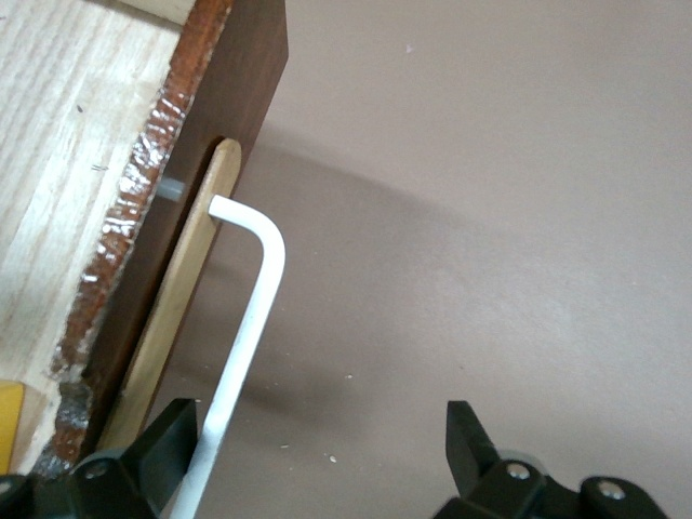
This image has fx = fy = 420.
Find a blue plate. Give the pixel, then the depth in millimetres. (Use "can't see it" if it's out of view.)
can't see it
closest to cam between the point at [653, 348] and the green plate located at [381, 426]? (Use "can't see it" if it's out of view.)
can't see it
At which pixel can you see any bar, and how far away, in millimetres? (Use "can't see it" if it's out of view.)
[248, 325], 140 mm
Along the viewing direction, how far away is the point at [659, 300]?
291 mm
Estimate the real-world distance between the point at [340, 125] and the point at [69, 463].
248 mm
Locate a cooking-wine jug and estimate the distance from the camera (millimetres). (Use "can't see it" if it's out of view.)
can't see it
